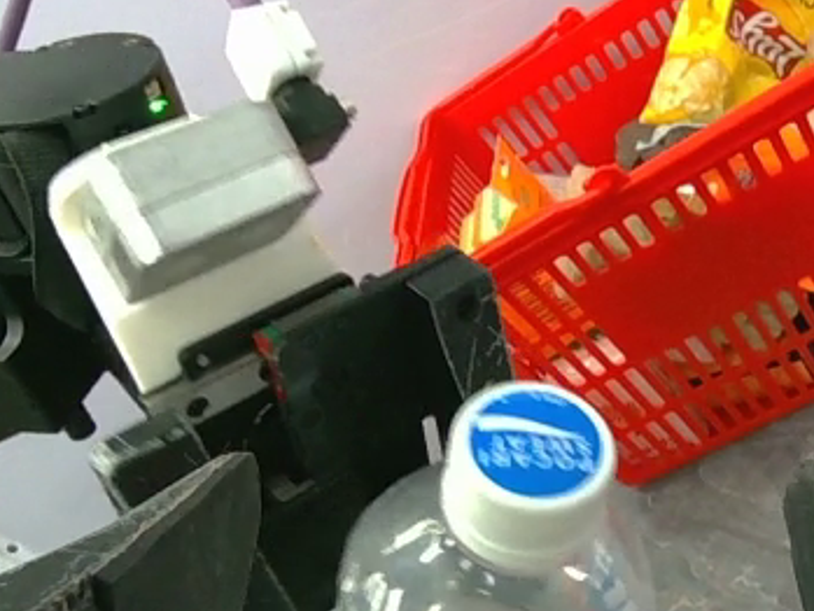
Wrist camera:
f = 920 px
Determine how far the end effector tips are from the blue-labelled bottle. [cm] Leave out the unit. 4.0
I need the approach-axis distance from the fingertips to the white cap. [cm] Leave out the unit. 1.0
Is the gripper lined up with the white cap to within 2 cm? yep
